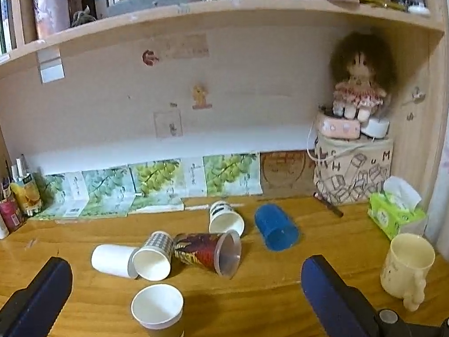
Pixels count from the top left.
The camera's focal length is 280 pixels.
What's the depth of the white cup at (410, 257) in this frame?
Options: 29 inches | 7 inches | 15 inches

15 inches

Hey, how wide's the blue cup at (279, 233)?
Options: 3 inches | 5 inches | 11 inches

3 inches

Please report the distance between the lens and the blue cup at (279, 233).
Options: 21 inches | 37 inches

21 inches

